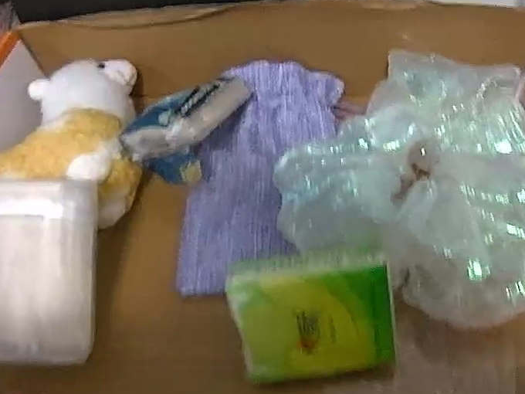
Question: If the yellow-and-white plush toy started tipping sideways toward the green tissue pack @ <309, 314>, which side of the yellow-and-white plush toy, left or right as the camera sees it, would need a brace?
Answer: right

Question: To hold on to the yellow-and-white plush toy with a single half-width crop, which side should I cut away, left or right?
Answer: right

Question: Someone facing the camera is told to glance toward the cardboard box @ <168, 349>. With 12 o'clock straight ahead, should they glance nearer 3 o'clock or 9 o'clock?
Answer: 3 o'clock

